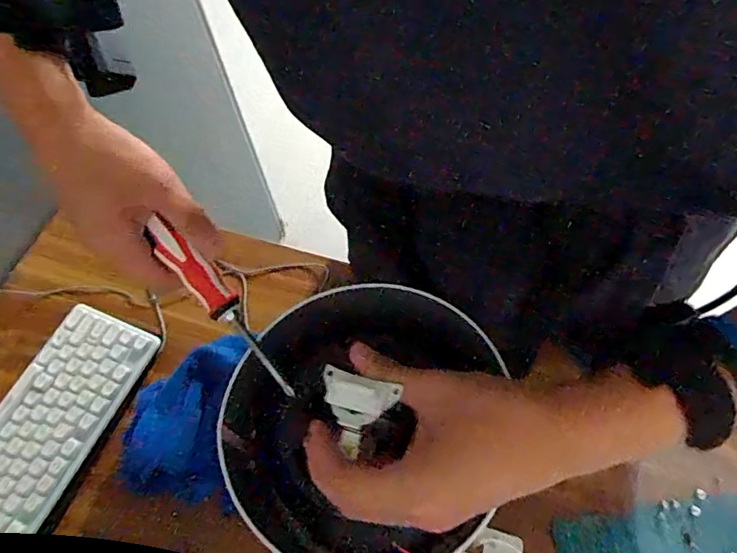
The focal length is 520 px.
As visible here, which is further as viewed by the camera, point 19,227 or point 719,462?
point 19,227

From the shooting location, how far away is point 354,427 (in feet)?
1.041

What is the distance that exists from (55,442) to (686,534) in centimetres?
64.8

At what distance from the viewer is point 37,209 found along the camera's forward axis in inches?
27.58

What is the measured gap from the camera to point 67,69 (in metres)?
0.334

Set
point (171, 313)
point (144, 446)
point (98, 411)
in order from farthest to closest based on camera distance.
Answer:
1. point (171, 313)
2. point (98, 411)
3. point (144, 446)

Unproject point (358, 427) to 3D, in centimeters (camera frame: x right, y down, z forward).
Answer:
(-0.6, 9.2, 31.7)

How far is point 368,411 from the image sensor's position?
313 mm

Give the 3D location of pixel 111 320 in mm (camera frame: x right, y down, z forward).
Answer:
(-308, 53, 623)

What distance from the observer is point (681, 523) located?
0.502 meters

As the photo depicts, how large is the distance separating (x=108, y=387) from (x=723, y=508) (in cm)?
64.9

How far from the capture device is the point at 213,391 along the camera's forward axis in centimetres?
52.9

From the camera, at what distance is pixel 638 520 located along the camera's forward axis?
1.651 feet

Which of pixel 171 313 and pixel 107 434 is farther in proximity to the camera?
pixel 171 313

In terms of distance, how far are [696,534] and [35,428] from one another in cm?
68.8

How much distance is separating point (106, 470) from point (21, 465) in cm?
8.7

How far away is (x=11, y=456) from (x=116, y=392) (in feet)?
0.406

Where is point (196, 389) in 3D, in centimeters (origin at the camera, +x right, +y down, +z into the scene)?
(-17.3, 11.4, 52.3)

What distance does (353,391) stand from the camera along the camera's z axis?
0.319 meters

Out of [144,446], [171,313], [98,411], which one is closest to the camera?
[144,446]

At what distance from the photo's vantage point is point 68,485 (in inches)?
21.46

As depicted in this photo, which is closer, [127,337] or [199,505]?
[199,505]

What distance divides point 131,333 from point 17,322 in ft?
0.699
